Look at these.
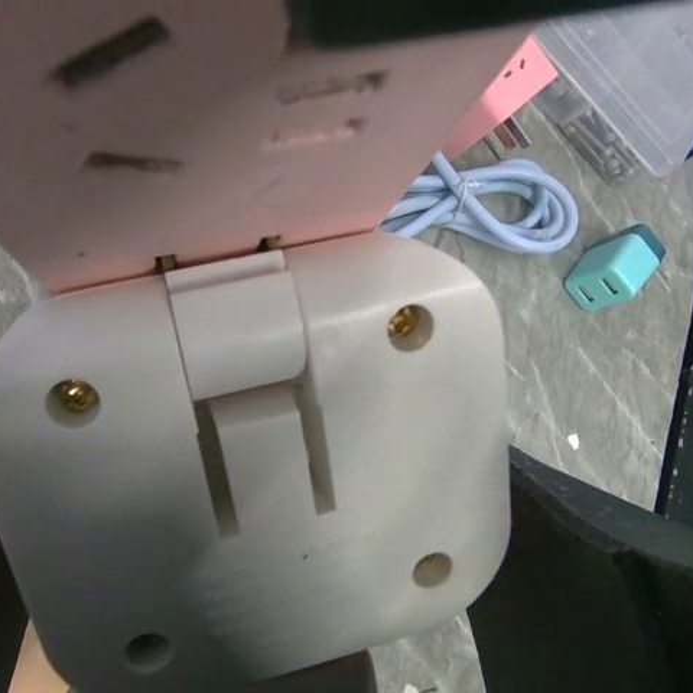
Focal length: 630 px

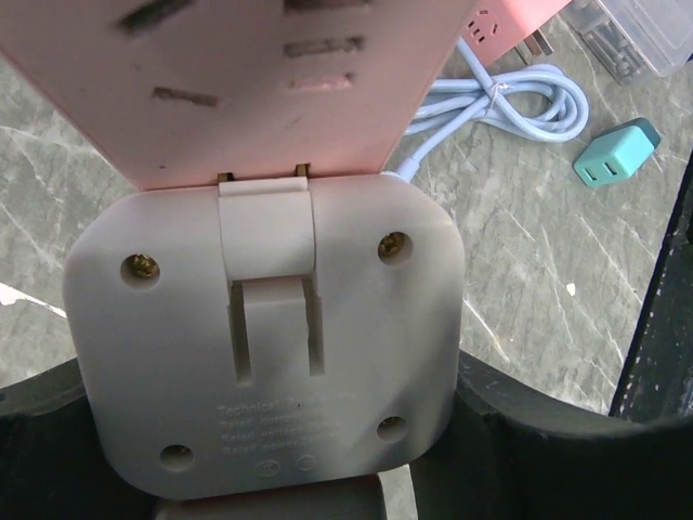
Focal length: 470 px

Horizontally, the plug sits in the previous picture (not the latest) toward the right.
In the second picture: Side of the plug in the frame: right.
